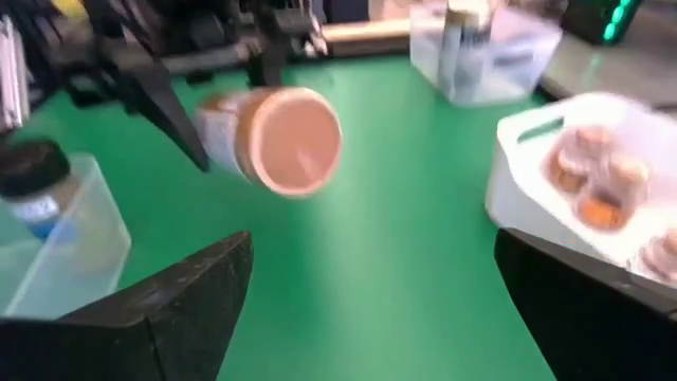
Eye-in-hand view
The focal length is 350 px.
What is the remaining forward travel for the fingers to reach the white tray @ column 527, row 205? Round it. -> 14 cm
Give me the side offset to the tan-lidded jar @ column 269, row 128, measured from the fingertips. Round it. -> 5 cm to the left
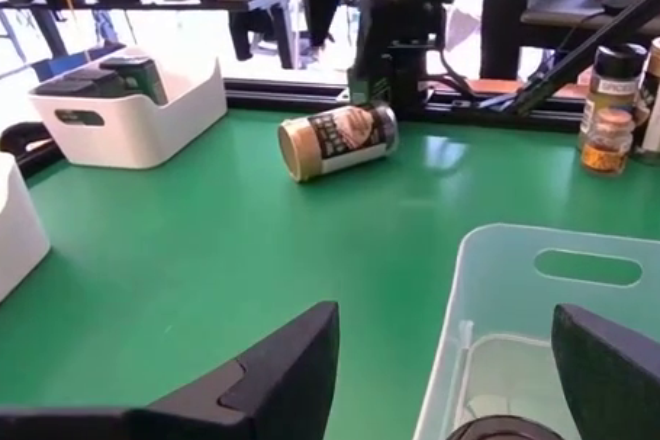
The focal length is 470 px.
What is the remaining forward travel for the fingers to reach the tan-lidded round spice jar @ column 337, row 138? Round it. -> 36 cm
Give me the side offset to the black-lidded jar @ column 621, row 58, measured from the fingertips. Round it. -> 20 cm to the right
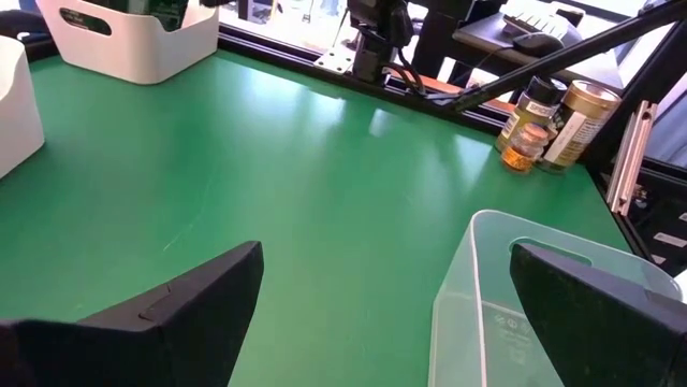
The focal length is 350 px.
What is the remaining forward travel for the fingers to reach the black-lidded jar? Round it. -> 35 cm
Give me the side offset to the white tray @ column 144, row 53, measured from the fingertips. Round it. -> 24 cm to the left
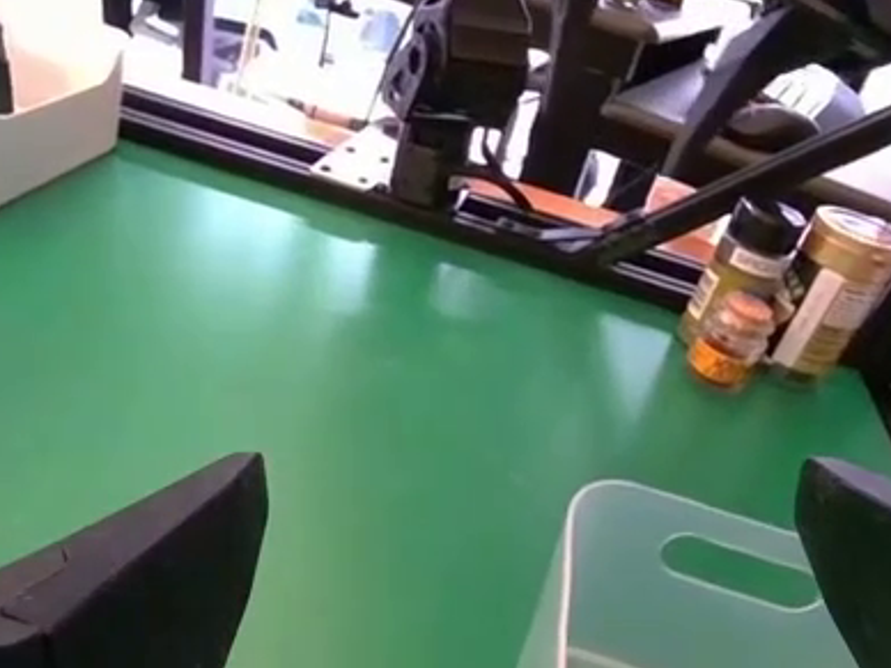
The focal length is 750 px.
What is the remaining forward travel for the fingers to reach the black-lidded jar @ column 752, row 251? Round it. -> 37 cm
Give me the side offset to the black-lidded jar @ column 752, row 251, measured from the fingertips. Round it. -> 18 cm to the right
